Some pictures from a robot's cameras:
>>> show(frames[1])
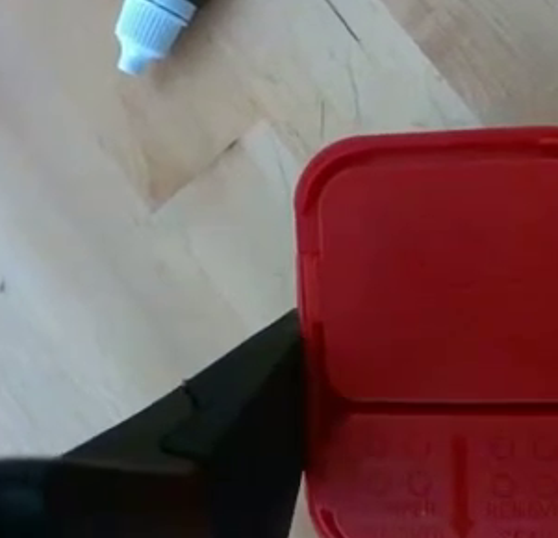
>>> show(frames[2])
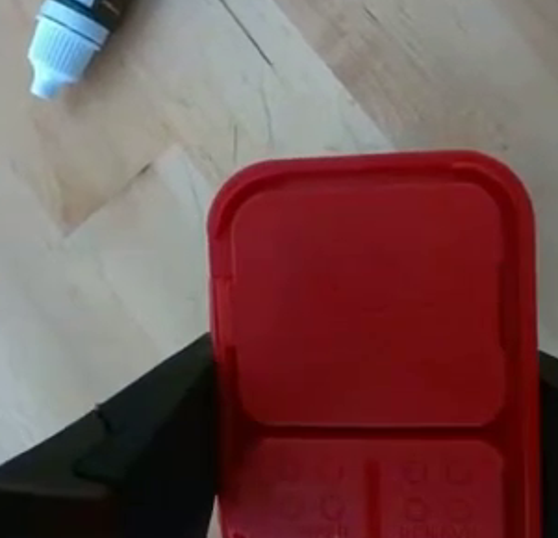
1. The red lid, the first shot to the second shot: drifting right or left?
Left.
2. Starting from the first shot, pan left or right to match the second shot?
Right.
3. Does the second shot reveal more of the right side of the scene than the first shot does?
Yes.
